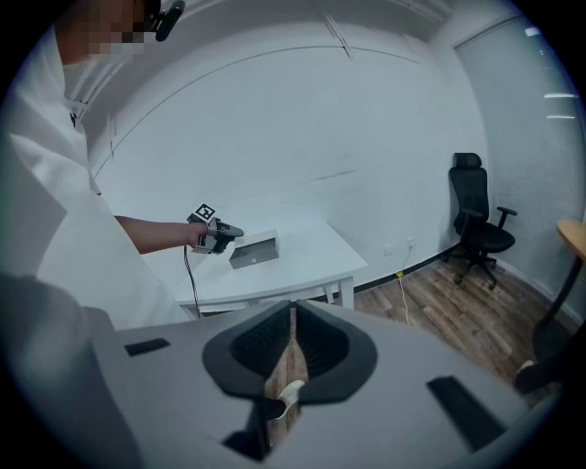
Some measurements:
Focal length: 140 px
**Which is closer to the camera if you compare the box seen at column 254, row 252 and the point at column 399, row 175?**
The box seen at column 254, row 252.

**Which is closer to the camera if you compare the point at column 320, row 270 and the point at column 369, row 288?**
The point at column 320, row 270.

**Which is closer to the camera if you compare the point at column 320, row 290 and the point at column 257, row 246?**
The point at column 257, row 246.

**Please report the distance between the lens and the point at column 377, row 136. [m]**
0.765 m.

